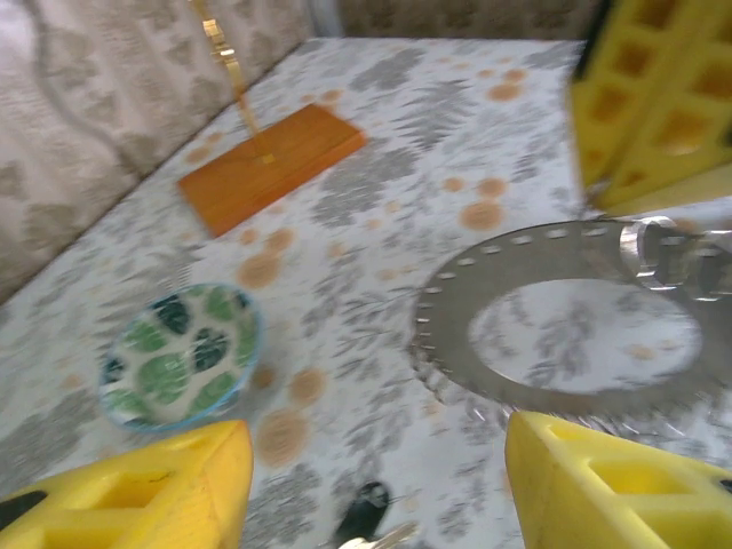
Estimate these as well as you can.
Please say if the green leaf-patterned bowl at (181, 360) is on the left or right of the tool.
left
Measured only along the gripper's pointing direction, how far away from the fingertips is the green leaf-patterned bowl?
around 231 millimeters
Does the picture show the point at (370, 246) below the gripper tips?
no
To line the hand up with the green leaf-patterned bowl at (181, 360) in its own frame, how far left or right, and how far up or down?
left 159 millimeters; down 153 millimeters
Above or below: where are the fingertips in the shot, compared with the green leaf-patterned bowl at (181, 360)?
below
